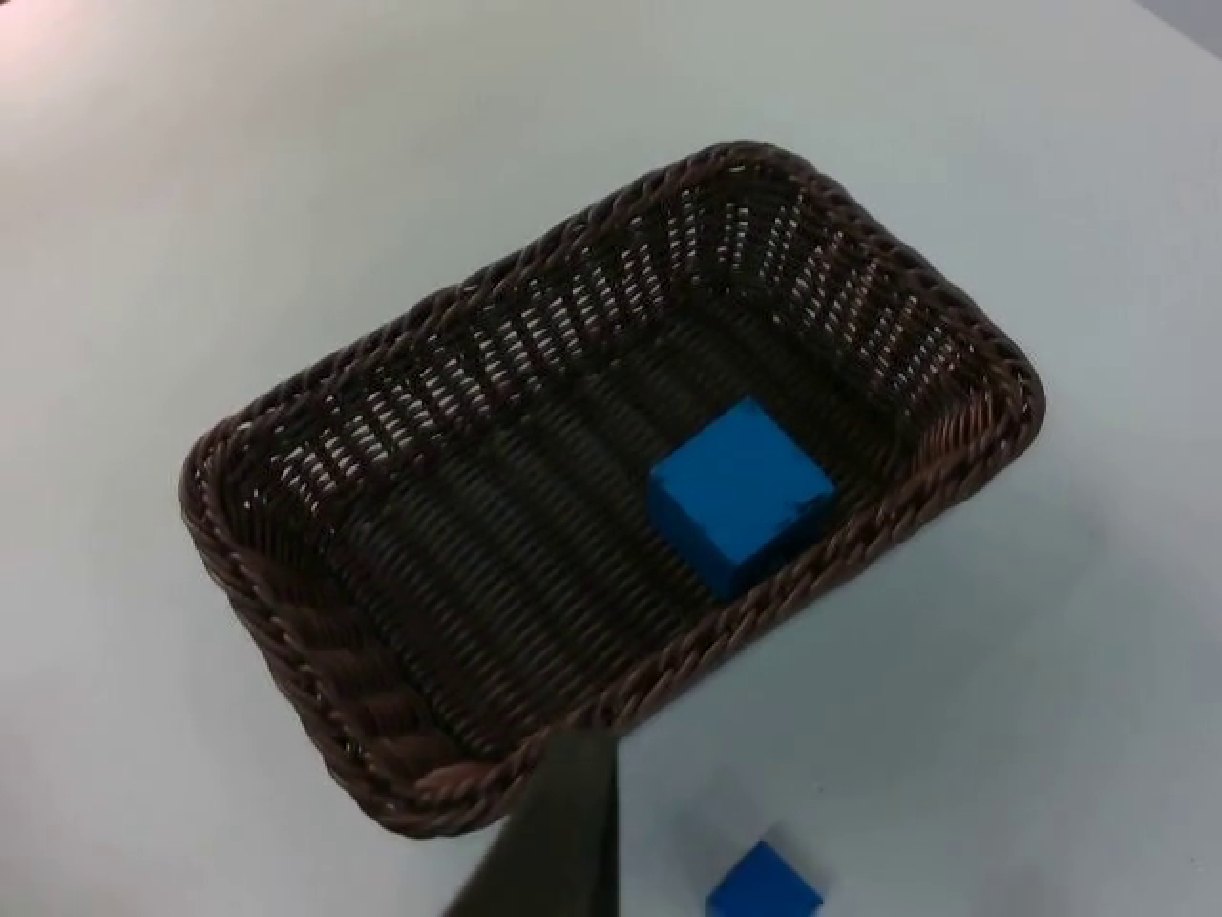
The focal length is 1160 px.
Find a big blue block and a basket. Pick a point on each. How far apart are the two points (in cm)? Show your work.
Big blue block: pixel (739, 497), depth ~ 42.3 cm
Basket: pixel (417, 524), depth ~ 48.6 cm
Gap in the image plane ~ 12.8 cm
Depth gap = 48.6 - 42.3 = 6.3 cm
Straight-line distance = sqrt(gap in the image plane**2 + depth gap**2) = sqrt(12.8**2 + 6.3**2) = 14.3 cm
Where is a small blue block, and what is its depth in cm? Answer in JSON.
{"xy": [760, 887], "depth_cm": 39.3}
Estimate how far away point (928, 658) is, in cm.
46.0
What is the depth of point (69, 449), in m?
0.520
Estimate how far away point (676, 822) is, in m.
0.433
